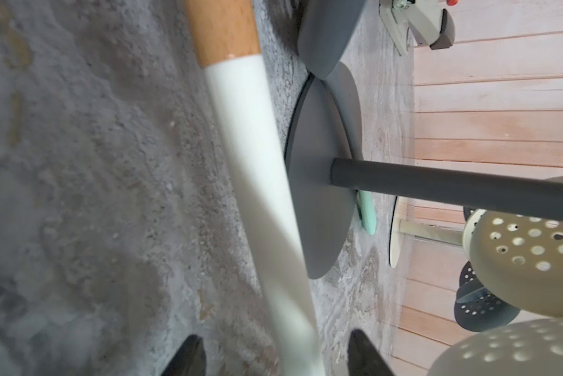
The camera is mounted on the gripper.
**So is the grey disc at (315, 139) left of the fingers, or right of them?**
right

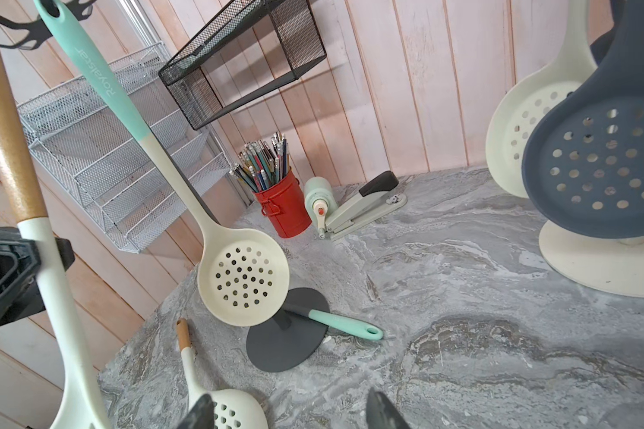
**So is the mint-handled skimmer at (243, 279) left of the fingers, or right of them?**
left

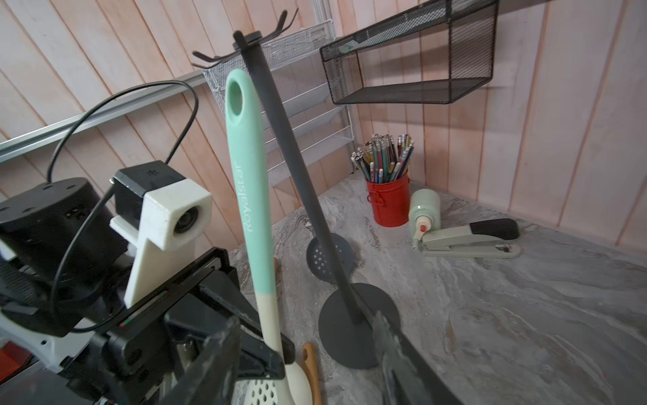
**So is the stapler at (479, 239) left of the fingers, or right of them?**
right

